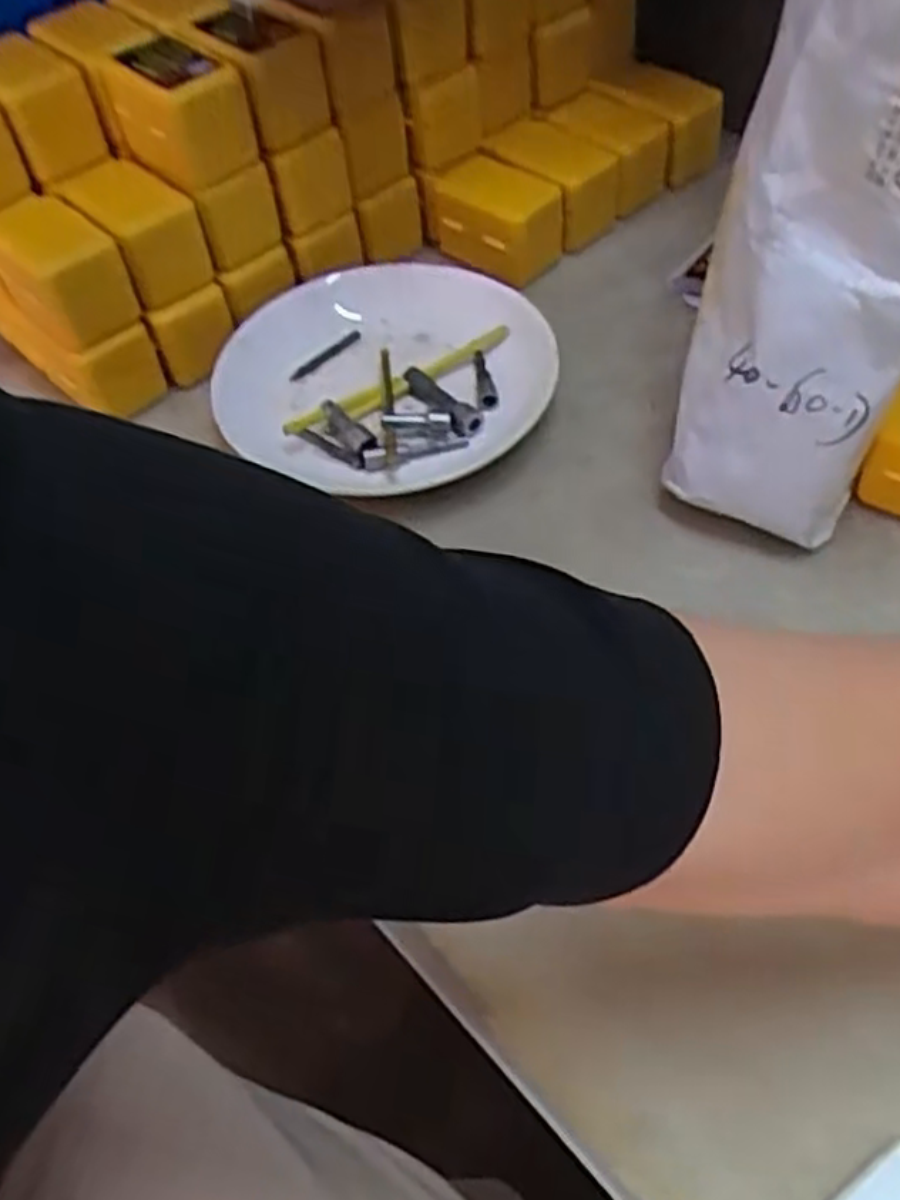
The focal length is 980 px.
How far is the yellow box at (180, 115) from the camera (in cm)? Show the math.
Opposite edges: (150, 39), (212, 187)
Real size ≈ 9.3 cm
Size in pixels = √((212 − 150)² + (187 − 39)²) = 160 px
Distance from the camera = focal length × real size / size in pixels = 980 × 9.3 / 160 = 57.0 cm
